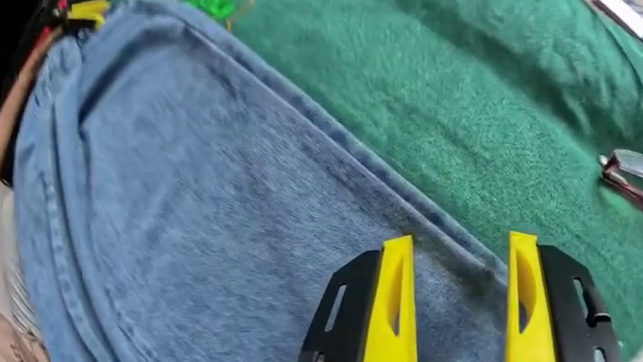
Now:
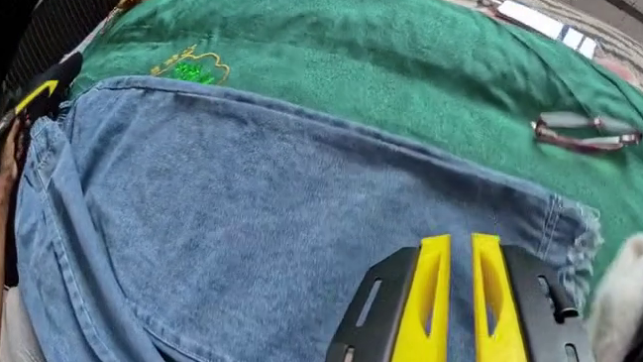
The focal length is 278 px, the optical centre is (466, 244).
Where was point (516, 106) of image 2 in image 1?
[590, 128]
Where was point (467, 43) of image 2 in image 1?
[551, 26]
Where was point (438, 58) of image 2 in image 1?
[509, 36]
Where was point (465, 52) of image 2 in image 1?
[545, 37]
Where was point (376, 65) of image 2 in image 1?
[427, 27]
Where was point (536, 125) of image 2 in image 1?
[606, 162]
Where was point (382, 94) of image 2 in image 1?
[423, 69]
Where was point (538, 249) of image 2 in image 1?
hidden
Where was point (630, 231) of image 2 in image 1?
out of view
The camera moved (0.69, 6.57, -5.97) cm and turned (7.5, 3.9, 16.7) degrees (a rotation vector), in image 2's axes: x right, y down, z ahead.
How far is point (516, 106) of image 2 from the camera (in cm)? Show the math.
Same point in image 1: (590, 128)
Lens distortion: too large to triangulate
Depth ≈ 31.3 cm
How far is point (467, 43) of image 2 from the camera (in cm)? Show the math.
Same point in image 1: (551, 26)
Lens distortion: too large to triangulate
Depth ≈ 31.1 cm
